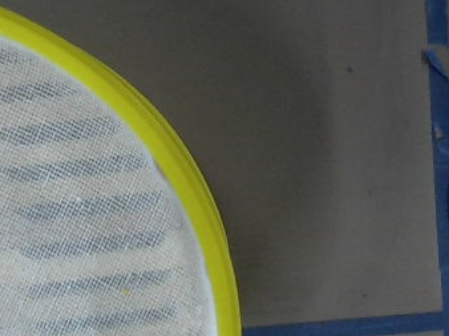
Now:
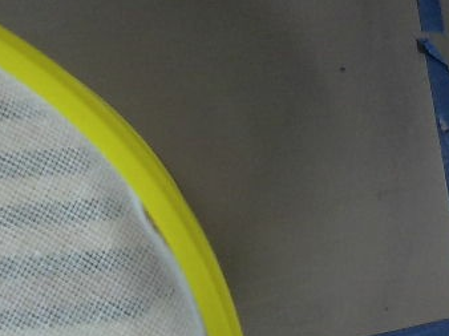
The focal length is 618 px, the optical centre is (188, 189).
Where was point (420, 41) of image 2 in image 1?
[425, 53]
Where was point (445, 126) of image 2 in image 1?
[439, 134]
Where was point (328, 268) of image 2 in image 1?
[314, 251]
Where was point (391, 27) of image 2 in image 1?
[399, 36]
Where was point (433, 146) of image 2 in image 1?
[426, 151]
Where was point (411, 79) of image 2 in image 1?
[412, 86]
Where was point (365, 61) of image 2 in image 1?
[372, 65]
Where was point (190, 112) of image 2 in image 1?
[205, 93]
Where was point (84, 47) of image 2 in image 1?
[117, 23]
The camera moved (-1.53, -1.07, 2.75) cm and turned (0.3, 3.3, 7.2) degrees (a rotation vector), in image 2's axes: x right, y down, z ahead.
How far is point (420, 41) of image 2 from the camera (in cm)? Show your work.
Same point in image 1: (425, 53)
Lens distortion: small
With the camera's turn undone = (425, 53) rotated by (-0.3, -3.3, -7.2) degrees = (367, 33)
Disparity in x = 367 - 420 = -53 px
Pixels from centre = 367 - 188 = 179 px
Depth = (focal length * move right - pixels from centre * move ahead) / disparity = (618 * (-1.53) - 179 * 2.75) / (-53) = (-945.54 - 492.25) / (-53) = -1437.79 / (-53) = 27.1 cm
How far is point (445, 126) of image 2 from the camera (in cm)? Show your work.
Same point in image 1: (439, 134)
Lens distortion: small
With the camera's turn undone = (439, 134) rotated by (-0.3, -3.3, -7.2) degrees = (390, 110)
Disparity in x = 390 - 445 = -55 px
Pixels from centre = 390 - 188 = 202 px
Depth = (focal length * move right - pixels from centre * move ahead) / disparity = (618 * (-1.53) - 202 * 2.75) / (-55) = (-945.54 - 555.5) / (-55) = -1501.04 / (-55) = 27.3 cm
